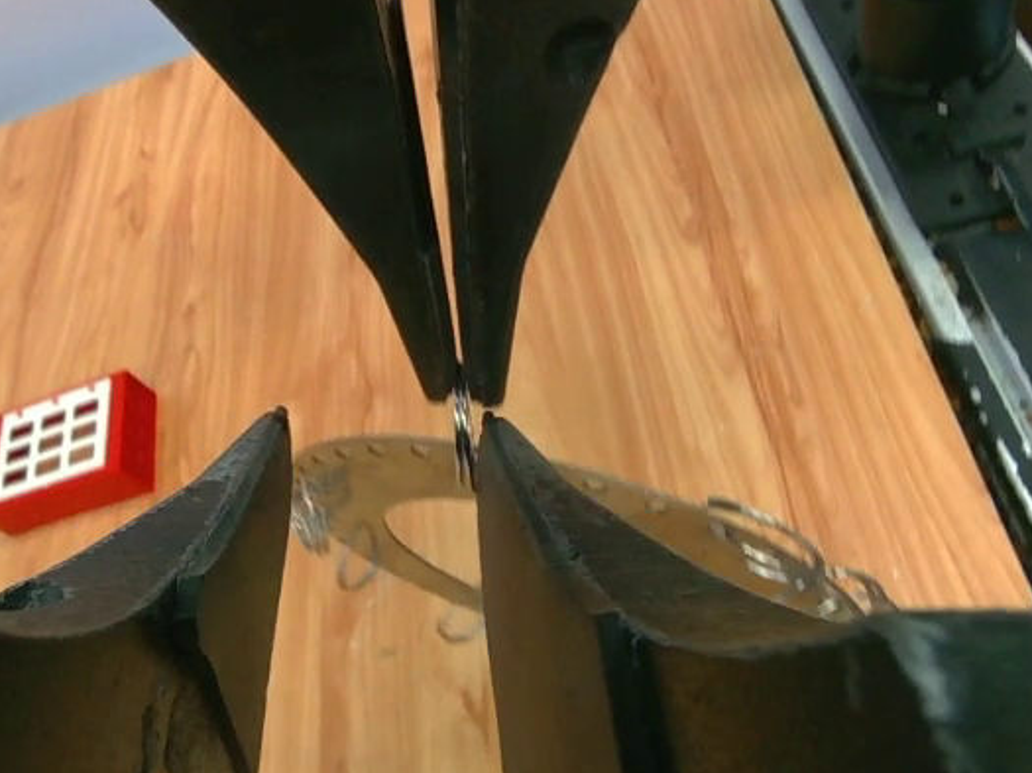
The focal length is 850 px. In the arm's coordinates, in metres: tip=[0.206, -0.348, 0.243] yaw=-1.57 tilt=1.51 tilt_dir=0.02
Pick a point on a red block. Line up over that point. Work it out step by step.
Red block: pixel (67, 461)
Where the gripper would land: (634, 700)
Gap right in the picture ≈ -0.268 m
Gap up in the picture ≈ 0.133 m
Picture right, in the arm's axes = (cos(yaw), sin(yaw)) = (cos(-1.57), sin(-1.57)) = (0.001, -1.000)
Picture up, in the arm's axes = (-sin(yaw), cos(yaw)) = (1.000, 0.001)
Move = gap right × picture right + gap up × picture up = -0.268 × (0.001, -1.000) + 0.133 × (1.000, 0.001) = (0.133, 0.268) m
New position = tip + move = (0.206, -0.348) + (0.133, 0.268) = (0.339, -0.080) m
Length of the move = √(0.133² + 0.268²) = 0.299 m
Lined up to begin with (within 0.02 m)? 0.299 ≥ 0.02, so no
